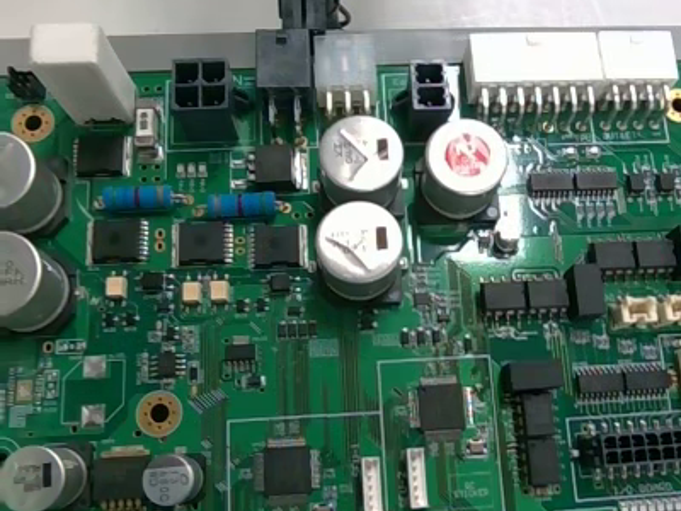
Please report the distance between the lens and the white terminal block located at (84,70). (in meters) Reply in plain English.
The white terminal block located at (84,70) is at a depth of 0.135 meters.
How wide does the hand have to open to take the white terminal block located at (84,70) in meters? Reply in plain English.
The real-world width of the white terminal block located at (84,70) is close to 0.019 meters.
